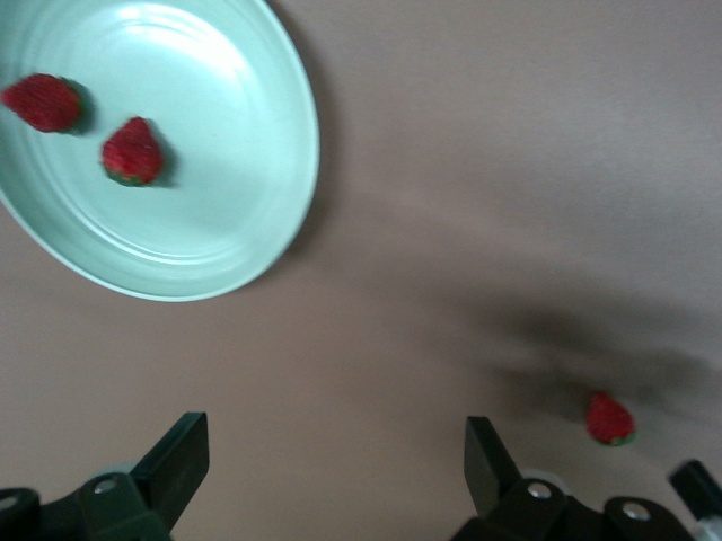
Operator: If only the right half of the picture were kept, would the red strawberry at (43, 100) be cropped out? Format: JSON
Robot: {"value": "yes"}
Operator: Taking min over x of the image's centre point and the red strawberry at (43, 100), which would be picked, the centre or the object? Format: JSON
Robot: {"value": "the object"}
